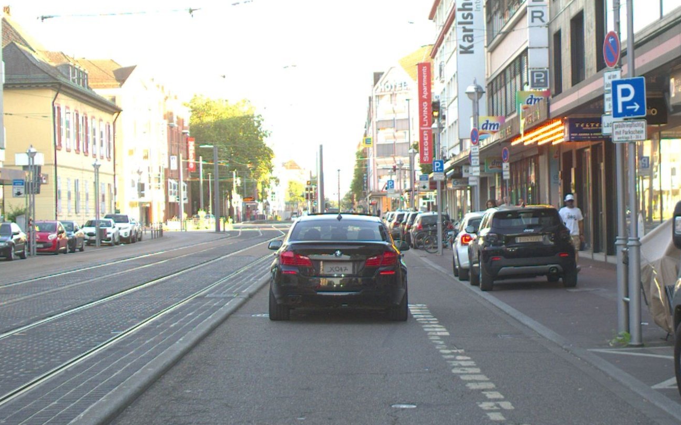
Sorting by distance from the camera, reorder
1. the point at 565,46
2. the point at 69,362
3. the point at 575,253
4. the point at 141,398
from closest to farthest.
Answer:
the point at 141,398 → the point at 69,362 → the point at 575,253 → the point at 565,46

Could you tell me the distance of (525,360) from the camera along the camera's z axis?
17752mm

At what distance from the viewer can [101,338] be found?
20.2m

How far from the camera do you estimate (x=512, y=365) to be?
1718cm

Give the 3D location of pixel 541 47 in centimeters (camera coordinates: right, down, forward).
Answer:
(721, -589, 6437)

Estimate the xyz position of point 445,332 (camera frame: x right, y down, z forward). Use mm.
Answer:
(1280, 1460, 21924)

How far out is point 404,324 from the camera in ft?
77.2

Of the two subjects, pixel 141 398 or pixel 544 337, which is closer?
pixel 141 398

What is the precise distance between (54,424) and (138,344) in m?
7.19

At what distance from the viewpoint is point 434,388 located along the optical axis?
15.1 metres

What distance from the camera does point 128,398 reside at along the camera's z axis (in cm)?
1360

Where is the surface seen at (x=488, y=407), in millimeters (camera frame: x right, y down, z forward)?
(1132, 1478, 13632)

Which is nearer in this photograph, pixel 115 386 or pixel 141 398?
pixel 141 398

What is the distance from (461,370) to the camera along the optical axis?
16.8 m

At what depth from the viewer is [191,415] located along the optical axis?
43.3 ft

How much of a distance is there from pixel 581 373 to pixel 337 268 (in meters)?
7.05

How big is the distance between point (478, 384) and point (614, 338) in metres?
5.31

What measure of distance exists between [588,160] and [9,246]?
21.1m

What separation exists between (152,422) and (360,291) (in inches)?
414

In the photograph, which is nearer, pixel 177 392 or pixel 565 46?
pixel 177 392

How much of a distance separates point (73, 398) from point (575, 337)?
8090 millimetres

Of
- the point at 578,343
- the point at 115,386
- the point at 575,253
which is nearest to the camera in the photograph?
the point at 115,386

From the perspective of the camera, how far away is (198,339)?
19722mm
